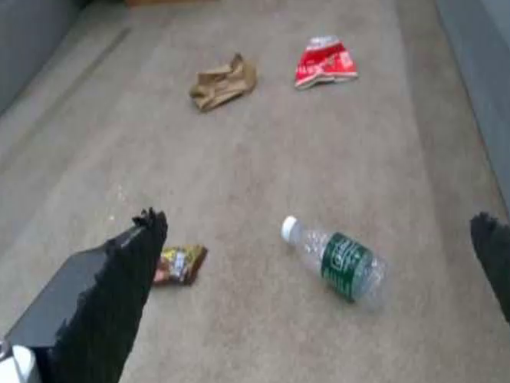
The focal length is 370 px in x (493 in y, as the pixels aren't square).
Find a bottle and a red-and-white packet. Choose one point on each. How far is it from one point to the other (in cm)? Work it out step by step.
Bottle: at (335, 257), depth ≈ 53.6 cm
Red-and-white packet: at (325, 61), depth ≈ 98.5 cm
Gap across the image ≈ 36.3 cm
Depth gap = 98.5 - 53.6 = 44.9 cm
Distance = √(gap across the image² + depth gap²) = √(36.3² + 44.9²) = 57.7 cm
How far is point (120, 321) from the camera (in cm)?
9.2
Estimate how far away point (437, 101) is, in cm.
87.7
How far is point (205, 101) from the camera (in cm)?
93.1
